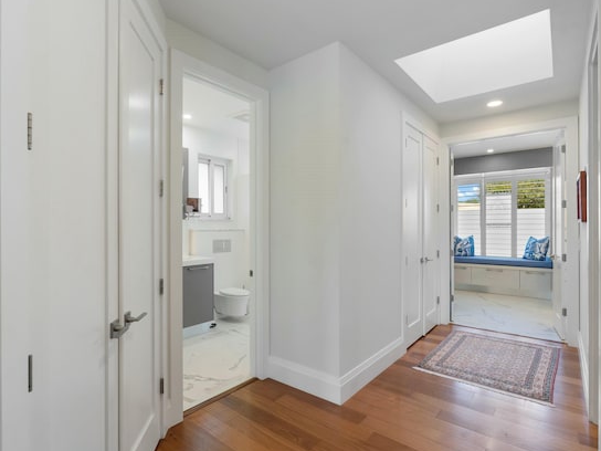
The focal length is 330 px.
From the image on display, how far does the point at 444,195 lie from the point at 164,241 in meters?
3.83

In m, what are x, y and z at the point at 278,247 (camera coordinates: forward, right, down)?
(2.82, -0.19, 0.18)

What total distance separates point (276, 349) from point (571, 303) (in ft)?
10.8

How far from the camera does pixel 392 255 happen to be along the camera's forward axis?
129 inches

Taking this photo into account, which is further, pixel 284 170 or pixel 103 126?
pixel 284 170

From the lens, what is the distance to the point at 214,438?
6.57 feet

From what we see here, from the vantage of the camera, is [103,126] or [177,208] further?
[177,208]

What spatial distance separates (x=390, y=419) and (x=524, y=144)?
5.88 meters

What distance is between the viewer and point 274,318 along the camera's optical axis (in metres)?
2.83

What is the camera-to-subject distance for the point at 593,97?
7.51 ft

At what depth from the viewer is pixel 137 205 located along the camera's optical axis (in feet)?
5.37

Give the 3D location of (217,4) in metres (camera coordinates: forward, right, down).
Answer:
(2.00, -0.52, -1.36)

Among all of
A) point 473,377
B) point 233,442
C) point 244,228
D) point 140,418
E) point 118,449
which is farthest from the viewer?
point 244,228

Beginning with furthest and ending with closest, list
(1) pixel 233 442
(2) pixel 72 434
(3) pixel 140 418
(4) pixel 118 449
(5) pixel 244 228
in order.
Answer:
(5) pixel 244 228 → (1) pixel 233 442 → (3) pixel 140 418 → (4) pixel 118 449 → (2) pixel 72 434

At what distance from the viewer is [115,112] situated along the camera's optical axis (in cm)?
136

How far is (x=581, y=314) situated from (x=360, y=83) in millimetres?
3037

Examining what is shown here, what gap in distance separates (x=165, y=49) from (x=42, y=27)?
1.25 m

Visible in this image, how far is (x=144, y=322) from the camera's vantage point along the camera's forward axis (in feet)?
5.72

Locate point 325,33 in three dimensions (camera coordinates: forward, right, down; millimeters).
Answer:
(2358, 172, -1368)

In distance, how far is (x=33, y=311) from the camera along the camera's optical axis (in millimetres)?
850

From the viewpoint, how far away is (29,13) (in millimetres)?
804

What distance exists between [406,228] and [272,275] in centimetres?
160

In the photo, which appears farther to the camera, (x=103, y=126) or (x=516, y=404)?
(x=516, y=404)
